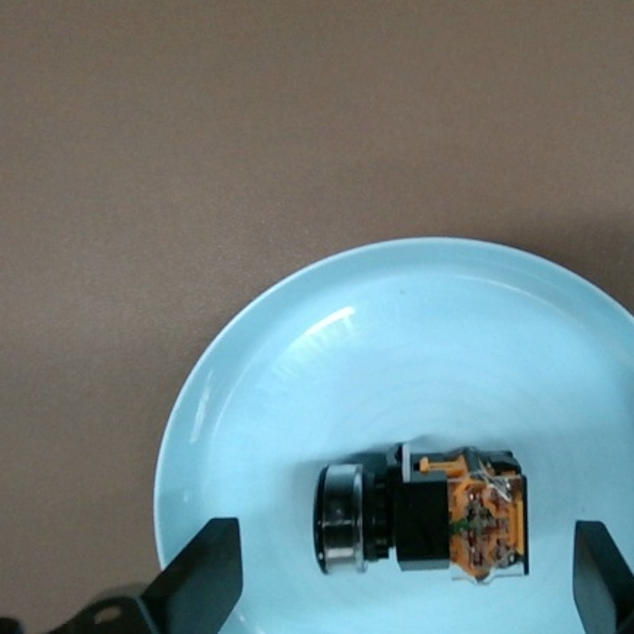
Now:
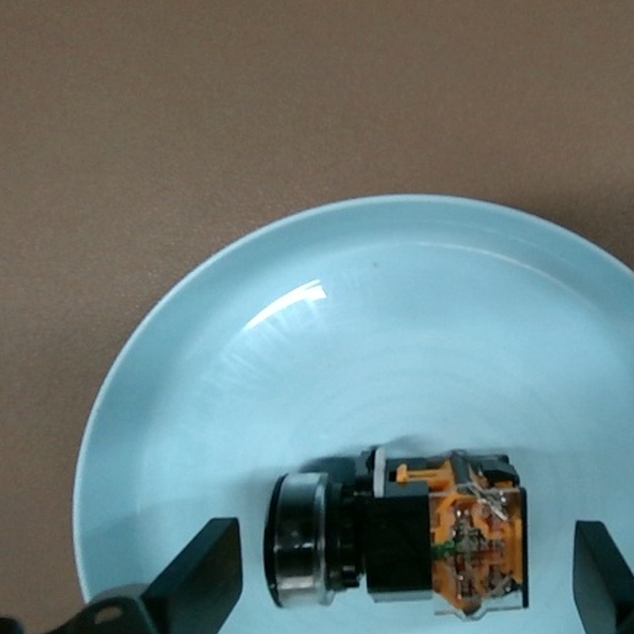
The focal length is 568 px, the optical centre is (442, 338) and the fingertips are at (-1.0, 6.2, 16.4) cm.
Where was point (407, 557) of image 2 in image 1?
[429, 532]
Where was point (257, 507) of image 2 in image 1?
[304, 492]
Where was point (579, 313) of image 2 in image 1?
[571, 333]
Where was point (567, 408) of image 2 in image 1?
[561, 412]
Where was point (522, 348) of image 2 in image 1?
[523, 361]
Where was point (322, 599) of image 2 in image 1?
[360, 567]
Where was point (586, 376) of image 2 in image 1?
[577, 385]
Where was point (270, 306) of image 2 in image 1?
[314, 326]
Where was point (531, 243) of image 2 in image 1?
[531, 274]
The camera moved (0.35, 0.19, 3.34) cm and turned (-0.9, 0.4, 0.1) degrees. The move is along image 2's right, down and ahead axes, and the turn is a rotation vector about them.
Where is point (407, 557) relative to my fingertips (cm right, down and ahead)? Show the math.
In image 1: (429, 532)
Lens distortion: small
Without the rotation = (429, 532) rotated by (0.9, -0.4, -0.1) degrees = (425, 522)
Parallax in y = 522 - 557 = -35 px
Pixels from centre = 522 - 338 = 184 px
Depth = (focal length * move down - pixels from centre * move ahead) / parallax = (568 * 0.19 - 184 * 3.34) / (-35) = (107.92 - 614.56) / (-35) = -506.64 / (-35) = 14.5 cm
Right of the camera = (x - centre x) * depth / focal length = (407 - 442) * 14.5 / 568 = -0.9 cm
Down from the camera = (y - centre y) * depth / focal length = (557 - 338) * 14.5 / 568 = 5.6 cm
Offset = (right, down, depth) - fingertips = (-0.9, 5.6, 14.5) - (-1.0, 6.2, 16.4) = (0.1, -0.6, -1.9) cm
Between the fingers? yes
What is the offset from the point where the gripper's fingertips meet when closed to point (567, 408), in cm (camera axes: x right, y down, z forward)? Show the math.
In image 1: (561, 412)
Lens distortion: small, but the point shifts too little to triangulate reliably
Estimated depth: about 16.4 cm
Right of the camera = (x - centre x) * depth / focal length = (567 - 442) * 16.4 / 568 = 3.6 cm
Down from the camera = (y - centre y) * depth / focal length = (408 - 338) * 16.4 / 568 = 2.0 cm
Offset = (right, down, depth) - fingertips = (3.6, 2.0, 16.4) - (-1.0, 6.2, 16.4) = (4.6, -4.2, 0.0) cm
Between the fingers? no
